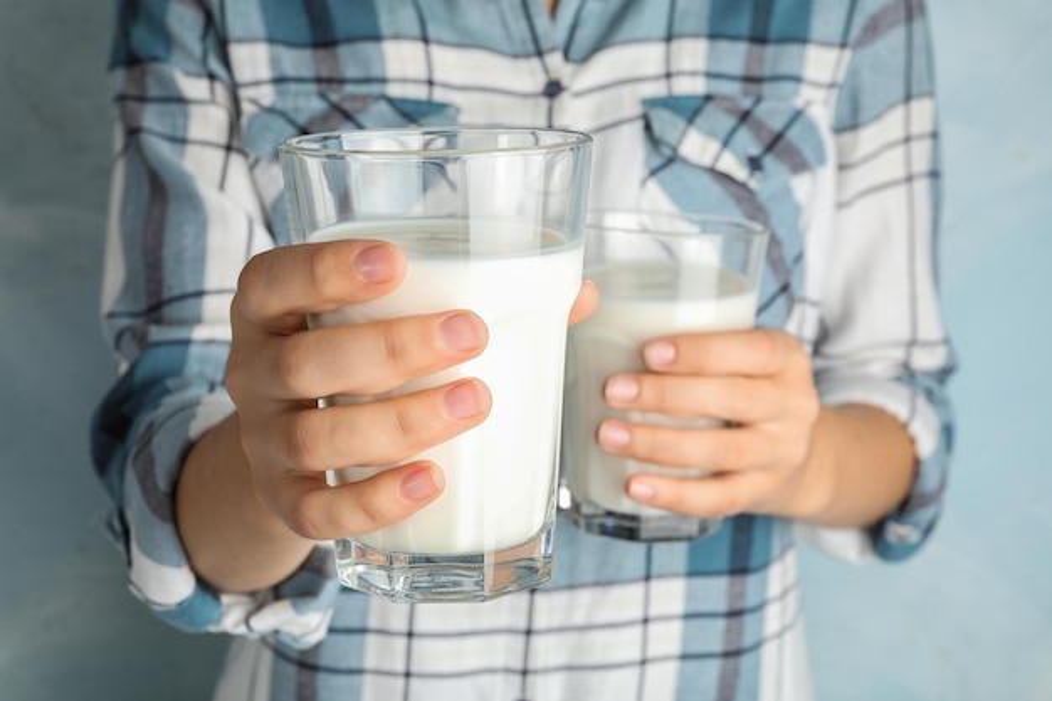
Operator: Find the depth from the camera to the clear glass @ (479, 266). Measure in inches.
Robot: 19.0 inches
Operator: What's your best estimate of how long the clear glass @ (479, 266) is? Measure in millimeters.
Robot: 133 millimeters
